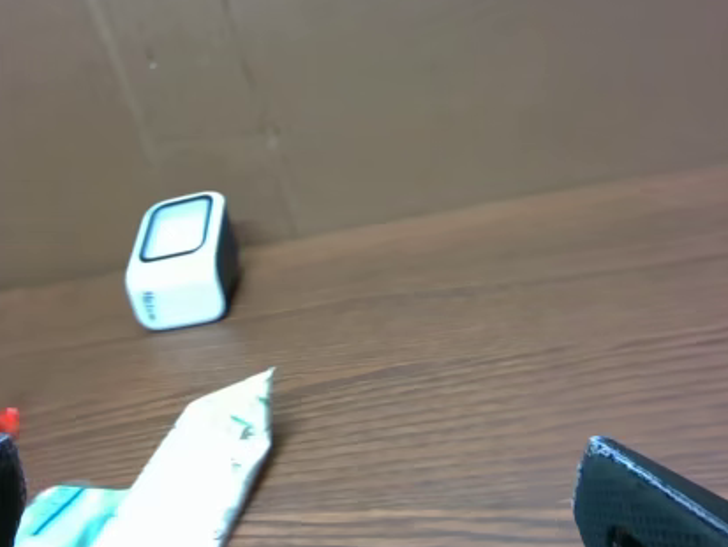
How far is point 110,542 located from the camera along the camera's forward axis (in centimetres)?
26.4

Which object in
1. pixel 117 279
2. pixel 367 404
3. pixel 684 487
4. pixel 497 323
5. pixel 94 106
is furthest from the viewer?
pixel 117 279

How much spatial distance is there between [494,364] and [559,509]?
0.377 feet

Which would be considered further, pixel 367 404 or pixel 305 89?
pixel 305 89

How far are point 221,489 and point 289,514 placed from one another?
40 millimetres

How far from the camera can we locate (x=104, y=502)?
30.7 centimetres

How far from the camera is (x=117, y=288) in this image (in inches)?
25.25

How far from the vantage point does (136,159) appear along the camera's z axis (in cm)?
62.6

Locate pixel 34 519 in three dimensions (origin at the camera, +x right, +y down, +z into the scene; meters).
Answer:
(-0.175, 0.131, 0.287)

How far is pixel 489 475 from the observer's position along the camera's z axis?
0.316 m

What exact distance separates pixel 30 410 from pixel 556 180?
53.8cm

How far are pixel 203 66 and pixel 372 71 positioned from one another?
0.174m

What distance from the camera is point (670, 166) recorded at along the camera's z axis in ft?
1.912

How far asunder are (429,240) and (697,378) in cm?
27.0

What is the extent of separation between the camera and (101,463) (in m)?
0.383

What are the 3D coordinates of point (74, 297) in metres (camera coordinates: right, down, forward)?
(-0.346, 0.029, 0.650)

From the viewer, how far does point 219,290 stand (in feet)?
1.676

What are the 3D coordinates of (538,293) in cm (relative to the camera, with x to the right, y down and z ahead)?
(13.1, 1.5, 45.3)

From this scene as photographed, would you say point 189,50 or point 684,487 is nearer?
point 684,487

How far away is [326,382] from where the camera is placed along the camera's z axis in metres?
0.414

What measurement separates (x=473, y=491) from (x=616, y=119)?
1.333 ft

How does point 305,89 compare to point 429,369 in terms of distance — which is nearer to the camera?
point 429,369

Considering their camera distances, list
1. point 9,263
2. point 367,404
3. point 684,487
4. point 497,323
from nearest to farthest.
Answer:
point 684,487 < point 367,404 < point 497,323 < point 9,263
